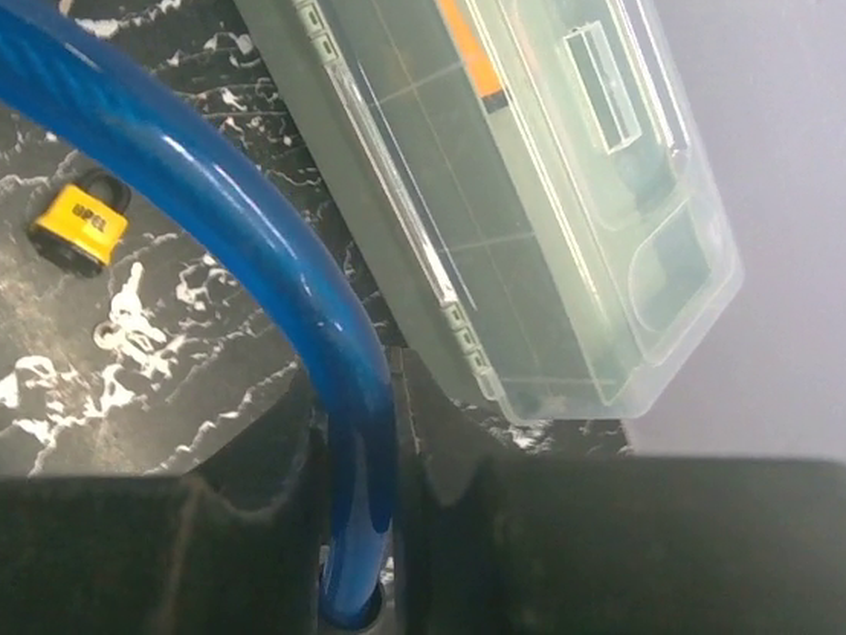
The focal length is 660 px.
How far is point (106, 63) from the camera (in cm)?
7.3
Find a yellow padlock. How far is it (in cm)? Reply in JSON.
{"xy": [75, 234], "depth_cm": 40.3}
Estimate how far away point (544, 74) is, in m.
0.40
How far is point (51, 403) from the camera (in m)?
0.42
